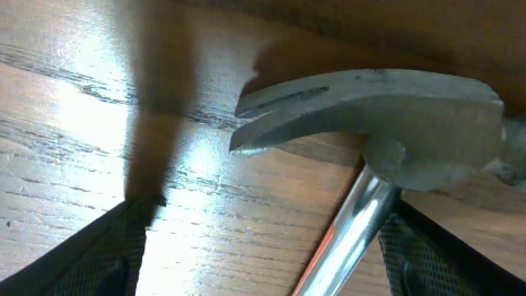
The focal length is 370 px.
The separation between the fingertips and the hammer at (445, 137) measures 5.3 cm.
